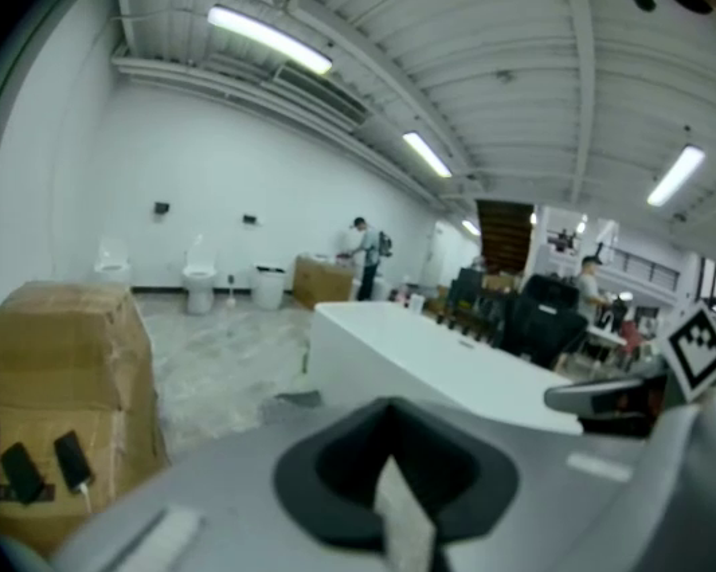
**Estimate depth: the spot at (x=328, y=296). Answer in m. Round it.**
2.8

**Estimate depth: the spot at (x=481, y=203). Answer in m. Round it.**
3.7

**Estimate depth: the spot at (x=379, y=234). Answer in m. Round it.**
3.2

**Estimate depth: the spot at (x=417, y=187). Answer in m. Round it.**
3.8

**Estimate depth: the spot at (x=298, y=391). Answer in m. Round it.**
1.2

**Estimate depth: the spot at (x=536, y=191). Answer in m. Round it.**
2.6

